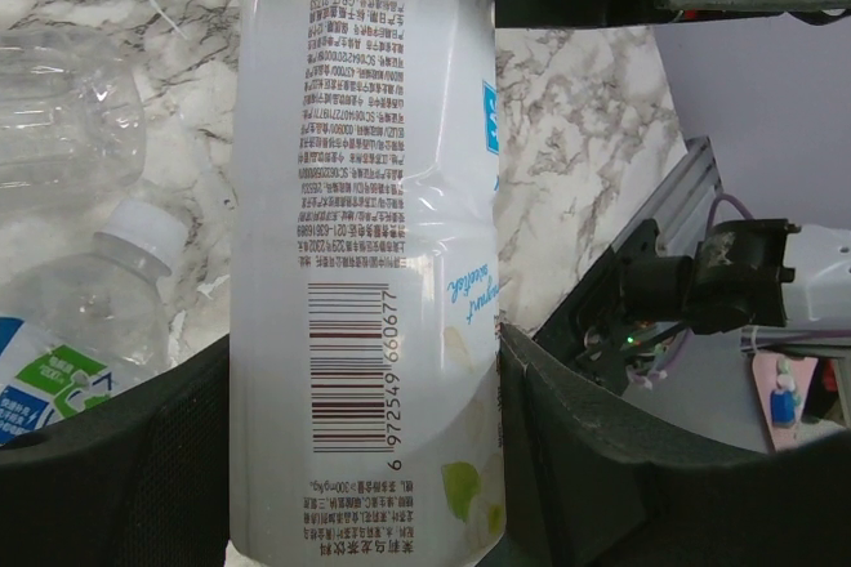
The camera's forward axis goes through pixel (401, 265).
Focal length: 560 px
Where is the barcode located with respect to the camera? Answer as x, y, z in meters, with axes x right, y down, z forward.
(-0.009, 0.018, 0.101)
With the camera at the origin and axes x right, y down, z forward, what are the coordinates of the bottle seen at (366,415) in meters?
(-0.006, 0.027, 0.100)
